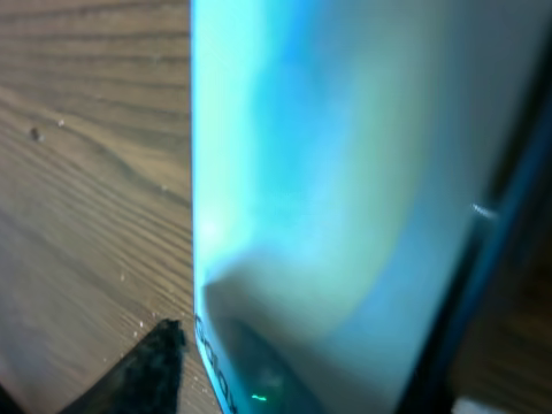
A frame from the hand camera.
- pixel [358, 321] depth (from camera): 91 mm
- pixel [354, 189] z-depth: 78 mm
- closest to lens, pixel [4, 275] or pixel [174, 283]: pixel [174, 283]
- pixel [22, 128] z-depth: 154 mm
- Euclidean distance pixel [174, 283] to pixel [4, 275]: 191 mm
